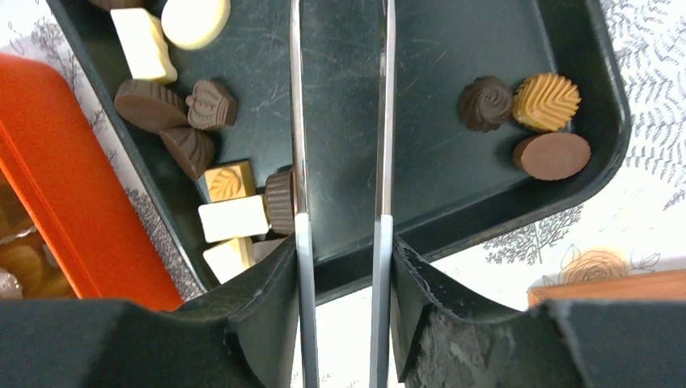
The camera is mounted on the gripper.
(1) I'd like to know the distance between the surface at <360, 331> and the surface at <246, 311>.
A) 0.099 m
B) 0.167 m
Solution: B
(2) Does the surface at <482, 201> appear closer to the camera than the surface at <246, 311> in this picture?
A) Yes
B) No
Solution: B
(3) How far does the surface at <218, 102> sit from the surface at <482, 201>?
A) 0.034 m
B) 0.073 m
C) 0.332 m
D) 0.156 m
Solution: D
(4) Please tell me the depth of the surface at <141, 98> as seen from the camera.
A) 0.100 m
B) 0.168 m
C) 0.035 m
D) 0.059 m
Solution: B
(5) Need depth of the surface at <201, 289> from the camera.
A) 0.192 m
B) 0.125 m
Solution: A
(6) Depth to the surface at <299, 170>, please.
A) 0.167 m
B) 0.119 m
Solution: B
